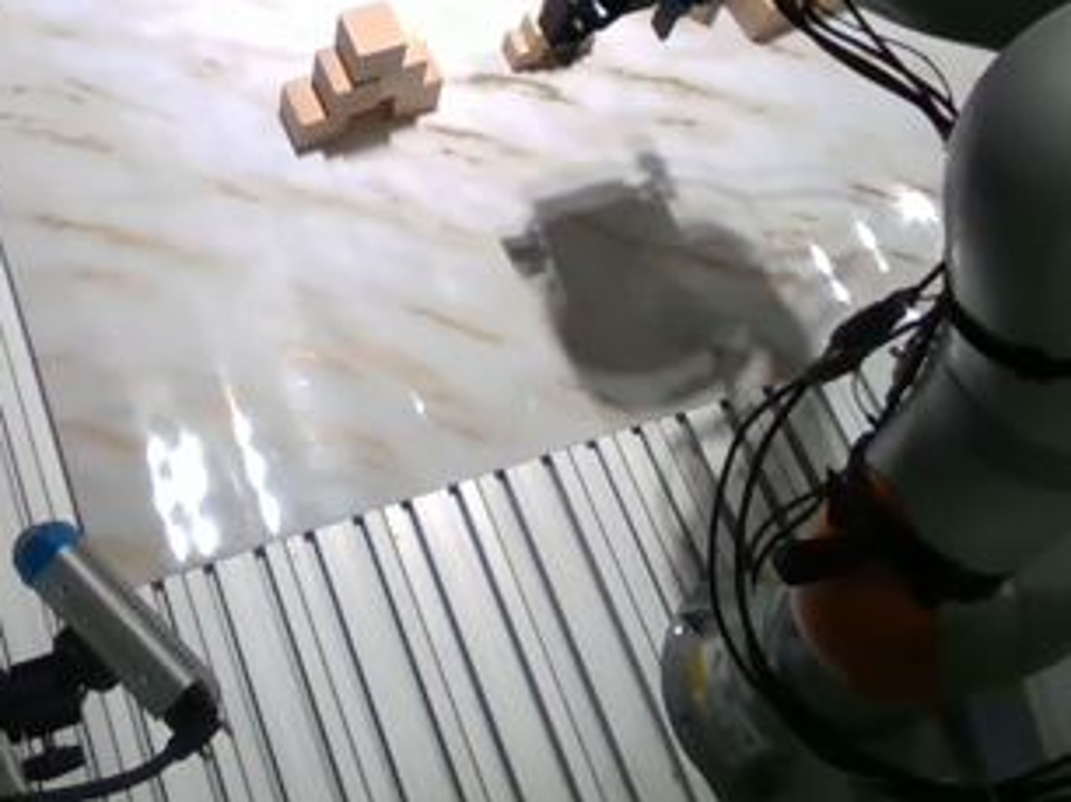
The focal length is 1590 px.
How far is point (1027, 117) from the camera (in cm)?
71.8
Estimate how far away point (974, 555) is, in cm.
89.8
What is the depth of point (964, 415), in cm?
87.4
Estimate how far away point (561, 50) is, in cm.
130.4
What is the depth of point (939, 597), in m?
0.917
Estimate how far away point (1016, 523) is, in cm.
88.0
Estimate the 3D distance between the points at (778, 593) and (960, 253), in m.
0.303
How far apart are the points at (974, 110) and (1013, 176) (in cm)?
4.1
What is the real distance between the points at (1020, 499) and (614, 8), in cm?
52.6
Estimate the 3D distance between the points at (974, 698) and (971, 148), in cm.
39.8
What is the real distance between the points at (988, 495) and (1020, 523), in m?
0.023
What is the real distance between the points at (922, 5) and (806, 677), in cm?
42.4
